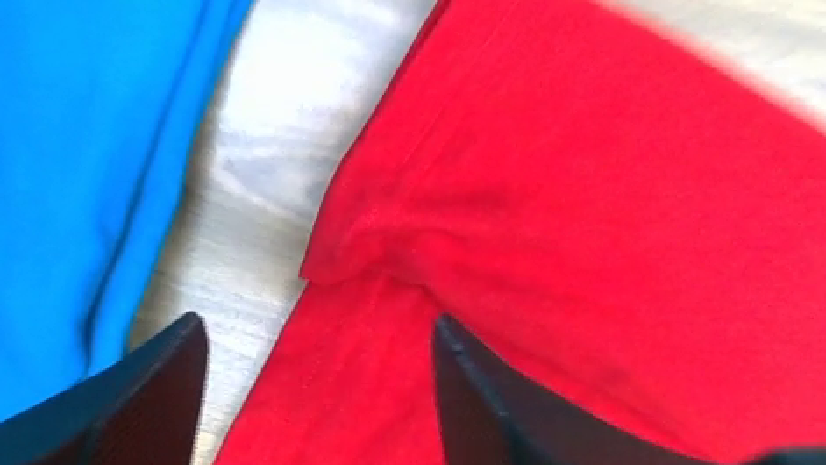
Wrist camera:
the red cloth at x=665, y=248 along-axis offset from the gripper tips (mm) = 52
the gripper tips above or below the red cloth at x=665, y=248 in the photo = below
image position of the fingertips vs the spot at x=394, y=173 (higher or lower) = lower
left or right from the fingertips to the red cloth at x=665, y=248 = right
